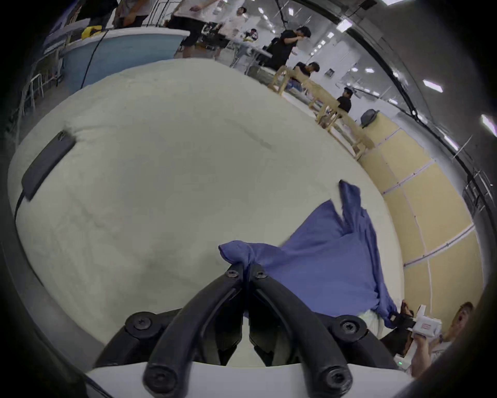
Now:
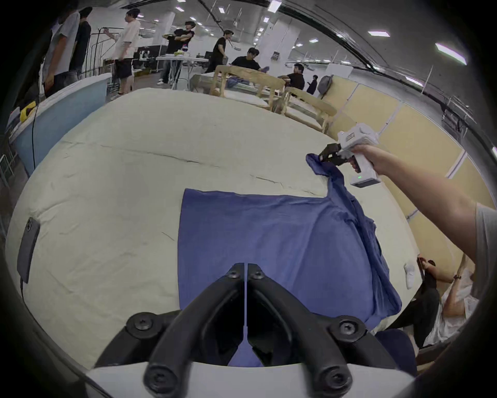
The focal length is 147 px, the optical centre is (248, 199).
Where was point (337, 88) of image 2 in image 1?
[379, 124]
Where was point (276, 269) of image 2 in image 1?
[314, 256]
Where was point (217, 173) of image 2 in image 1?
[282, 163]
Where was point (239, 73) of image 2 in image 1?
[302, 81]
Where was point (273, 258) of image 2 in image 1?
[314, 247]
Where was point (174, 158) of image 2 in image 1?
[248, 135]
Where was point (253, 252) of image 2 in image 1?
[302, 236]
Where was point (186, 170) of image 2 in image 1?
[258, 149]
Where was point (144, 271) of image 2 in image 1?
[212, 224]
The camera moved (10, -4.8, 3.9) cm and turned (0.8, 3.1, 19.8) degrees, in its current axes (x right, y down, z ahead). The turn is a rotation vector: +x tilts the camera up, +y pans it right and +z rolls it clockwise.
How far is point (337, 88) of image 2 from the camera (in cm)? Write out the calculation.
Same point in image 1: (379, 124)
Lens distortion: too large to triangulate
Depth ≈ 195.0 cm
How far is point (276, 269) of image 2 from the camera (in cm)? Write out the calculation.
Same point in image 1: (314, 256)
Lens distortion: too large to triangulate
Depth ≈ 22.3 cm
